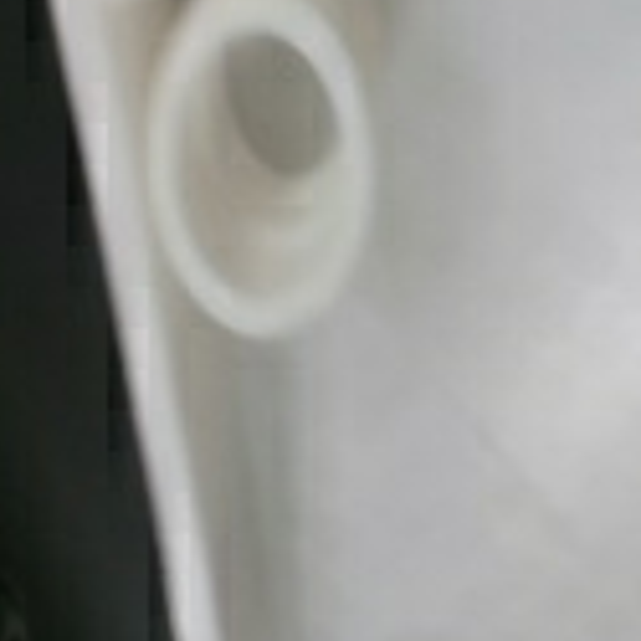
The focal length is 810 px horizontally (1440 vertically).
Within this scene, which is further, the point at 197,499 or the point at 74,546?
the point at 74,546

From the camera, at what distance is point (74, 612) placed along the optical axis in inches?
7.98

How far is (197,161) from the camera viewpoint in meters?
0.156

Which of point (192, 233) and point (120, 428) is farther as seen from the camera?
point (120, 428)

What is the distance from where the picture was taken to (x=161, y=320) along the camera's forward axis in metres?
0.162

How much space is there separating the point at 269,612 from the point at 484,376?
0.062m

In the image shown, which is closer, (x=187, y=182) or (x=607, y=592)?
(x=187, y=182)

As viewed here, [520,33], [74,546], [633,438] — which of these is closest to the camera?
[520,33]

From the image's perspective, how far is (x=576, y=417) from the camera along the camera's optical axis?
17.0 cm

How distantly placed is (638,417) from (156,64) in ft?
0.344

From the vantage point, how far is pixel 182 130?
0.495 feet

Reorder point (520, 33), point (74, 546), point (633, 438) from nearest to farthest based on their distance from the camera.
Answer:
point (520, 33), point (633, 438), point (74, 546)

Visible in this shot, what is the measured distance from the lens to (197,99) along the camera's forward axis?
15.3 centimetres

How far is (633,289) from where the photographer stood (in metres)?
0.160

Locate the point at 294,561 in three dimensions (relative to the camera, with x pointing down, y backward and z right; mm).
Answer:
(31, -189, -6)

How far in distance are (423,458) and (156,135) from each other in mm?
70

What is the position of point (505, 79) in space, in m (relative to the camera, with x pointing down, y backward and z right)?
(-0.026, -0.151, 0.035)

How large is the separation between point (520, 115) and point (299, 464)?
0.065 metres

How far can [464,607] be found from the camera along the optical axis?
0.187m

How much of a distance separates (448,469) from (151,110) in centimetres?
7.7

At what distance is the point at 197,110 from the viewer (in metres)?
0.154

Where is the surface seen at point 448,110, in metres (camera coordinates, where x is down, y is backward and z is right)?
(-0.023, -0.154, 0.025)
